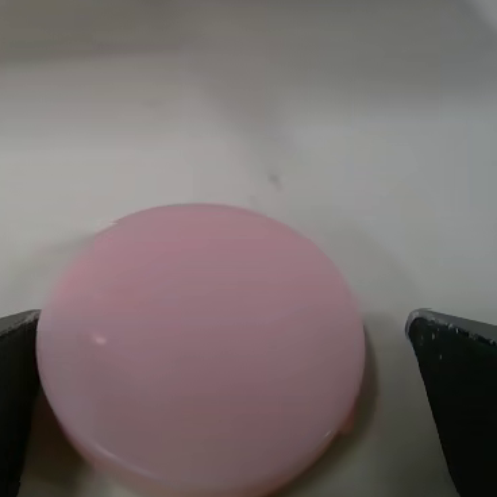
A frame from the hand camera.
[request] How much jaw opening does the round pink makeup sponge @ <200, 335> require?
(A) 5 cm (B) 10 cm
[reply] A
